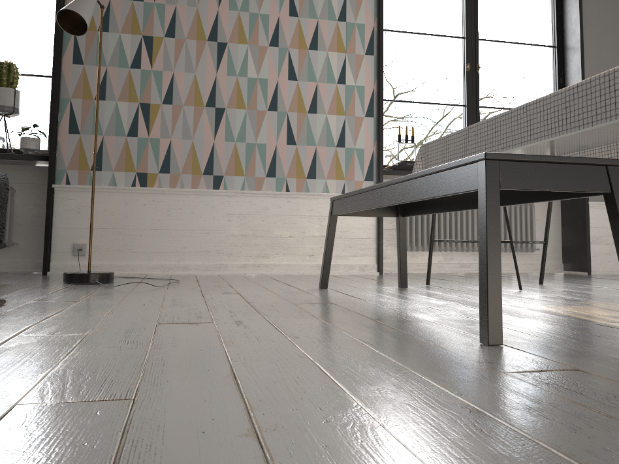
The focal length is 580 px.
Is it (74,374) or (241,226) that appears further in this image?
(241,226)

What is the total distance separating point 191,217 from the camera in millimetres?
4064

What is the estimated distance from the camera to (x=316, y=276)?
401 centimetres

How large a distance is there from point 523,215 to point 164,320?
385 centimetres

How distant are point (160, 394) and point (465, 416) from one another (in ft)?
1.46

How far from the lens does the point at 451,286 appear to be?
10.4 ft

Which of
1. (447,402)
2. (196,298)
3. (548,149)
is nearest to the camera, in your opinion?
(447,402)

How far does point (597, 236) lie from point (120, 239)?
12.3ft

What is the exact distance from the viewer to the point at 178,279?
139 inches

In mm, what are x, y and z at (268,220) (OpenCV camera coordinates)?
(-294, -82, 4180)

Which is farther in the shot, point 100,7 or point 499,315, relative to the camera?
point 100,7

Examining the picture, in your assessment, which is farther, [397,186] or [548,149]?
[548,149]

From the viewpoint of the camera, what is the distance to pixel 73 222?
3897mm

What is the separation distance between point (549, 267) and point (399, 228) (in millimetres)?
2590

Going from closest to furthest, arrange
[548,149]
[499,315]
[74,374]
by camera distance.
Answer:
[74,374] → [499,315] → [548,149]

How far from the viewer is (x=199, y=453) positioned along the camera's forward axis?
0.65m

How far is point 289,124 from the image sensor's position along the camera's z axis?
13.9 ft

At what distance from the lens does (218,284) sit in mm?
3076

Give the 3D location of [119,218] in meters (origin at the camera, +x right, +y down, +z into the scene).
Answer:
(-1.29, -0.09, 3.96)

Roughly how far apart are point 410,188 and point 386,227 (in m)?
2.82

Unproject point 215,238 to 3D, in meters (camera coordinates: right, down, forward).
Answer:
(-0.66, 0.04, 4.10)

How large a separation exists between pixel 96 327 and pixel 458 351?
36.5 inches

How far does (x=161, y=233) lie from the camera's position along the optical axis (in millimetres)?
4020
